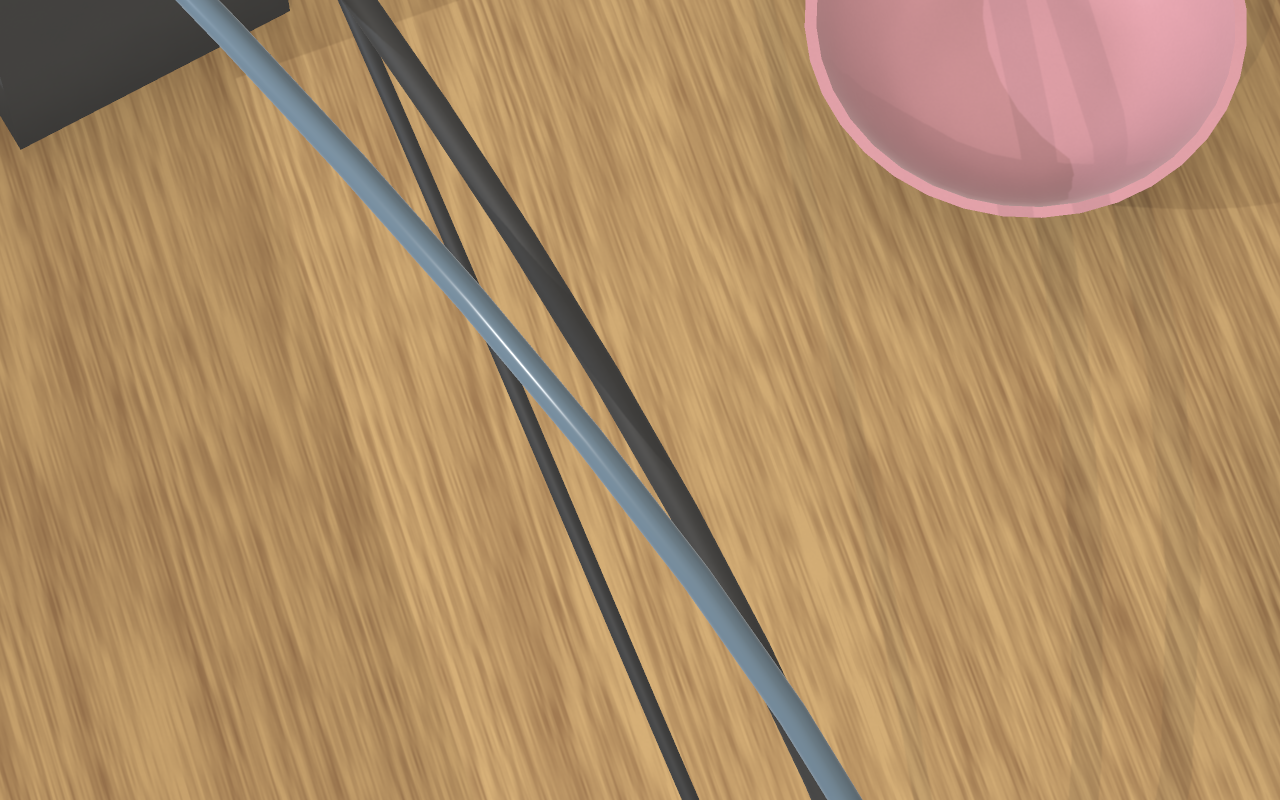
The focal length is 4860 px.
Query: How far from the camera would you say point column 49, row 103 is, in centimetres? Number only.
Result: 124
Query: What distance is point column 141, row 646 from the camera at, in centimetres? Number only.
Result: 120
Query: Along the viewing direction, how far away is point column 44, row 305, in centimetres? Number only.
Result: 124
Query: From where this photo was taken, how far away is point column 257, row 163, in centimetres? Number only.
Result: 126
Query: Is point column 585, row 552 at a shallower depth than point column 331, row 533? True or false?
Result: true
